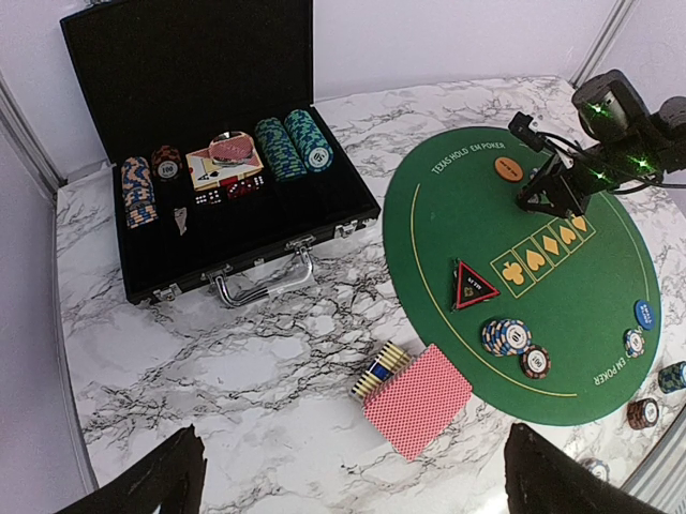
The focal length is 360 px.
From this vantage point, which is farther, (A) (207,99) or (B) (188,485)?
(A) (207,99)

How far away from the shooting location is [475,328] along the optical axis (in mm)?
387

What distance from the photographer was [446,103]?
23.04 inches

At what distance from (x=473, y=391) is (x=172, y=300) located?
33.6 cm

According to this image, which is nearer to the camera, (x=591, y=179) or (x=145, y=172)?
(x=591, y=179)

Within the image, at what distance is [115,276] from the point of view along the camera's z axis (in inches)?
14.41

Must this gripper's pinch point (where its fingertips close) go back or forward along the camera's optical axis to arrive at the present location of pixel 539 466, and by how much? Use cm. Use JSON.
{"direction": "back", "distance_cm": 2.3}

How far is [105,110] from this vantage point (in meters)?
0.337

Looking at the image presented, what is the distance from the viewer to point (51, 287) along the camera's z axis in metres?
0.362

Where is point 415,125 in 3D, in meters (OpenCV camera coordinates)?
(0.104, -0.220, 0.541)

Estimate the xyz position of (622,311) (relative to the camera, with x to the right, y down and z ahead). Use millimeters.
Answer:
(397, 69, 421)

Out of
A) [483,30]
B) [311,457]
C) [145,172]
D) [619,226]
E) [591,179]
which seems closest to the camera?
[311,457]

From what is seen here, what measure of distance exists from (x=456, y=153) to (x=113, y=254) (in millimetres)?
498

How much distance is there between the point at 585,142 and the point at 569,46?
0.279m

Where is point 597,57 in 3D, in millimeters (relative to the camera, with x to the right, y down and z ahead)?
(647, -540, 684)

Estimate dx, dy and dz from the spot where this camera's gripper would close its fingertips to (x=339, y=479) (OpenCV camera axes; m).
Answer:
(-0.011, 0.150, 0.208)

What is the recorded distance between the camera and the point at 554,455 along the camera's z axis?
6.9 cm

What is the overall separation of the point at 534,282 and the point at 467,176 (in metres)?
0.180

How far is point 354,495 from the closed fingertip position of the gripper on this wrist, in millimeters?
260

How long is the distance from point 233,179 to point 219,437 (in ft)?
0.966

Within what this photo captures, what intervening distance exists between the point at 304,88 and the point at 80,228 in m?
0.362

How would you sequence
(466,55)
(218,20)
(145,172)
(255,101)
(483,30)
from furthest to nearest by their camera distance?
(466,55)
(483,30)
(255,101)
(145,172)
(218,20)

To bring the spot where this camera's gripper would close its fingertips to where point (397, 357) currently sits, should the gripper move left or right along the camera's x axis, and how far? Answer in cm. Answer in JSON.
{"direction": "right", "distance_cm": 4.6}

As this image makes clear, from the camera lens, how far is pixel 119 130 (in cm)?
36.5

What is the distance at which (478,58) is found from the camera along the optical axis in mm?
605

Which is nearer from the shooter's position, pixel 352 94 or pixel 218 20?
pixel 218 20

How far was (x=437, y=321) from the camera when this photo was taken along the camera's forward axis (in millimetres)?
386
